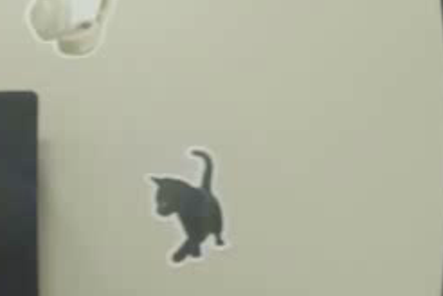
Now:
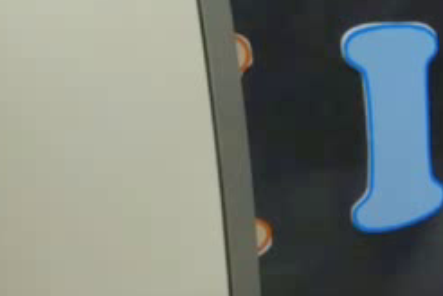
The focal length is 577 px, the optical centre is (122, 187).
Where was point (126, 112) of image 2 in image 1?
[372, 188]
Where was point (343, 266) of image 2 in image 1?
out of view
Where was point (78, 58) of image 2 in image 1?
[333, 126]
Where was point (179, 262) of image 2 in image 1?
out of view
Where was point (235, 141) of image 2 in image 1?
out of view
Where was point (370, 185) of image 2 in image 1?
out of view
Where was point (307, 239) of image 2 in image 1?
out of view
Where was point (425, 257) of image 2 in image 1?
out of view
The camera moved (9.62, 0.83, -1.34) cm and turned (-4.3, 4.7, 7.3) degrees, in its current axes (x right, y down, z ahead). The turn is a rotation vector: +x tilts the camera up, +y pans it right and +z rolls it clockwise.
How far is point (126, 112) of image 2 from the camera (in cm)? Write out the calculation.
Match in image 1: (372, 188)
Lens distortion: too large to triangulate
Depth by eye: about 28.7 cm
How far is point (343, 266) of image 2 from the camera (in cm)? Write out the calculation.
Match in image 1: out of view, so can't triangulate
Depth by eye: about 72.3 cm
